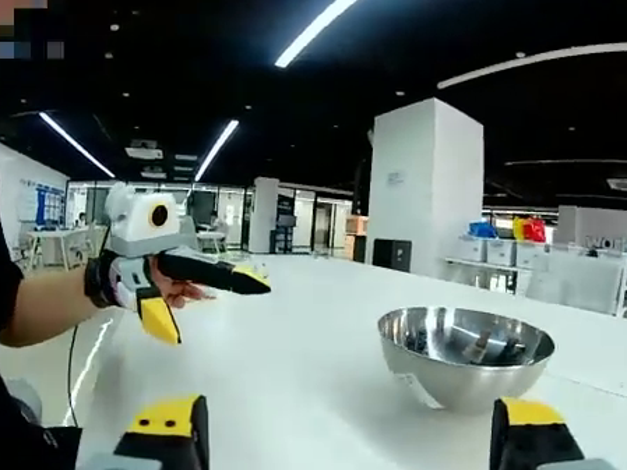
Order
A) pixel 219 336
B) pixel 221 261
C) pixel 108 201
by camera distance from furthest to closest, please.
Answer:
1. pixel 219 336
2. pixel 221 261
3. pixel 108 201

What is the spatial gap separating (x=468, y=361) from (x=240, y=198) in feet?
21.161

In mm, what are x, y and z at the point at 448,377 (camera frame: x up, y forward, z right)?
(-114, 198, 107)

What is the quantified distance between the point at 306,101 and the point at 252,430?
396.7 centimetres

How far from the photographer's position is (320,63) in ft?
9.214

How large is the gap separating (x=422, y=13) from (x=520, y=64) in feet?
3.518

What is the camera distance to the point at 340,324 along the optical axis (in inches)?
22.44

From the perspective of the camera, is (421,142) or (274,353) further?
(421,142)

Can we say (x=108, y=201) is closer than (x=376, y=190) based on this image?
Yes

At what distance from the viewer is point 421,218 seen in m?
2.919

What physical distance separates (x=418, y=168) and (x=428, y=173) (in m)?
0.159

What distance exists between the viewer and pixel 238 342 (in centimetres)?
44.5

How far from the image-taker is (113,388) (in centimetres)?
25.0

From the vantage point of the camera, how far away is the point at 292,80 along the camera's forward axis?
3.194m

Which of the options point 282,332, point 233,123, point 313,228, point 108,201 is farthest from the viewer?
point 313,228

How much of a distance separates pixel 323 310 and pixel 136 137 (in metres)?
5.877

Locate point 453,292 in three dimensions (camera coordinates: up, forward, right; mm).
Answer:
(-197, 935, 488)

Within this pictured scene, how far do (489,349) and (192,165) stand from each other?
6671mm

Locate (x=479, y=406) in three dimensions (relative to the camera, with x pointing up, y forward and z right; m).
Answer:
(-0.149, 0.194, 0.142)

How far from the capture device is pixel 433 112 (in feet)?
9.398

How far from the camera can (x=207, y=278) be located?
321 millimetres

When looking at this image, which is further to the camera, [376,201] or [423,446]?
[376,201]

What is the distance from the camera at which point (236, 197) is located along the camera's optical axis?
6.392 meters
